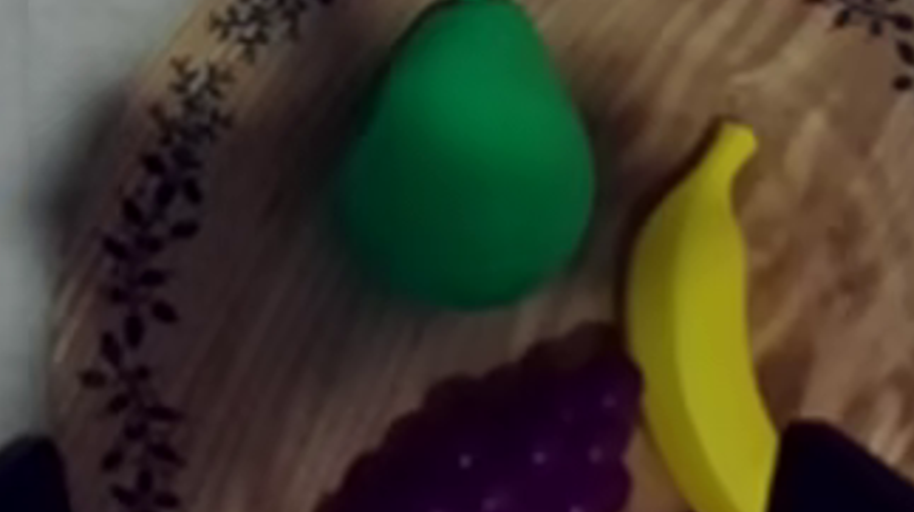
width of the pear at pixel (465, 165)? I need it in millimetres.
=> 57 millimetres
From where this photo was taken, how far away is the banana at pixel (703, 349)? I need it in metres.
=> 0.283 metres
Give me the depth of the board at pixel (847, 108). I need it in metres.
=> 0.316 metres
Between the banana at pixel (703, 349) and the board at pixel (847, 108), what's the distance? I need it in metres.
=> 0.092 metres
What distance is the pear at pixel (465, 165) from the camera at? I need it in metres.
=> 0.246 metres
